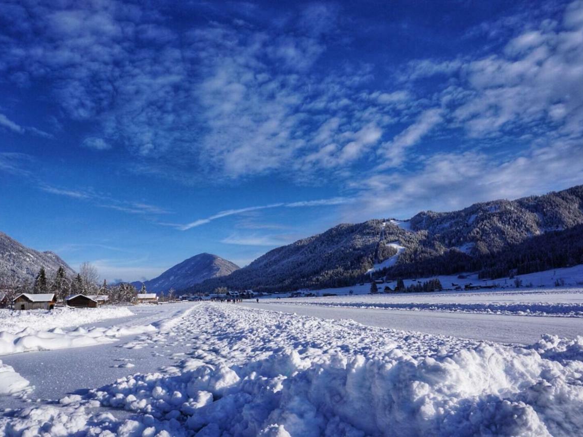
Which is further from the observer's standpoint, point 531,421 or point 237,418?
point 237,418

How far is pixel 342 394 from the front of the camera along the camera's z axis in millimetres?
4059

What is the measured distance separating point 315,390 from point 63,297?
93643mm

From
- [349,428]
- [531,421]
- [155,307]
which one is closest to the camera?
[531,421]

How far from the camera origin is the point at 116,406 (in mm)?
4907

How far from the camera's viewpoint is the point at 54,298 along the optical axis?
64395mm

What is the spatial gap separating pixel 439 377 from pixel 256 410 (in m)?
2.16

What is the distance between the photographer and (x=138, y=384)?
18.1 ft

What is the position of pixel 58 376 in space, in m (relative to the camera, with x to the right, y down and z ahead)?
(-4.53, 3.10, 6.70)

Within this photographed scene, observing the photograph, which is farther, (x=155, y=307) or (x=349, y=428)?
(x=155, y=307)

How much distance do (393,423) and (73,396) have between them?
4739mm

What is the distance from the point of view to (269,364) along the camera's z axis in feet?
19.3

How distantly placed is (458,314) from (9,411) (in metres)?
20.8

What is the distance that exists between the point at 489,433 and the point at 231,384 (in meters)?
3.66

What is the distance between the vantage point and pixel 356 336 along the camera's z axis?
1025cm

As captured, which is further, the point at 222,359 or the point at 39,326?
the point at 39,326

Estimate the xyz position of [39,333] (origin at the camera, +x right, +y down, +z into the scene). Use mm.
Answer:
(-8119, 3738, 11128)

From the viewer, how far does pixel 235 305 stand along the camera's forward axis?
5931 centimetres

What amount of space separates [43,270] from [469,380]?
299 ft

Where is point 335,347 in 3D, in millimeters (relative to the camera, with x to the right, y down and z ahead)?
(1075, 3175, 8218)

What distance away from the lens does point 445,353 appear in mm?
5257

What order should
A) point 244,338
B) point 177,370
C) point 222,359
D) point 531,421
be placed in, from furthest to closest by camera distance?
1. point 244,338
2. point 222,359
3. point 177,370
4. point 531,421

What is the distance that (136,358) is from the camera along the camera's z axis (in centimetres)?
843
